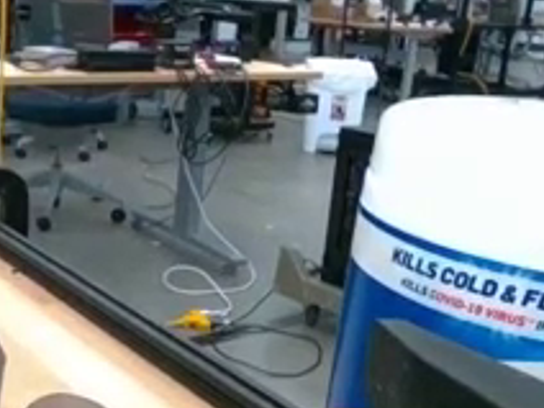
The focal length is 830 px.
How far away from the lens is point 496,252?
237 millimetres

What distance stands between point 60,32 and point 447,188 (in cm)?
273.7

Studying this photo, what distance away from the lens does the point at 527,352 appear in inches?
9.47

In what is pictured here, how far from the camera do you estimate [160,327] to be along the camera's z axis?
0.56 metres

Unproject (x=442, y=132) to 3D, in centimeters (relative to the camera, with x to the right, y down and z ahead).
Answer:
(4.5, -2.0, 24.9)

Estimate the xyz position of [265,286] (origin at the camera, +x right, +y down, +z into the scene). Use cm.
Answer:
(-3.7, 28.0, 288.6)

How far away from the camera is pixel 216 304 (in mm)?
2693

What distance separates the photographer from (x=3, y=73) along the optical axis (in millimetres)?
2299

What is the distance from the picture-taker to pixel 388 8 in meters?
4.91

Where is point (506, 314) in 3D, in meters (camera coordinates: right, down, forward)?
(0.059, 0.029, 0.239)

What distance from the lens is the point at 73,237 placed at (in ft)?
10.18

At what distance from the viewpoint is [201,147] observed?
10.782 feet

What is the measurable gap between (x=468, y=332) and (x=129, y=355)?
340 mm

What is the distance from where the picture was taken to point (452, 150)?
0.797 ft

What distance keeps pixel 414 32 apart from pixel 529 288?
481.5 cm

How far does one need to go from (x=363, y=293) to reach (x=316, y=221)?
11.076ft

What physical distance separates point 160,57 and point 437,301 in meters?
2.71
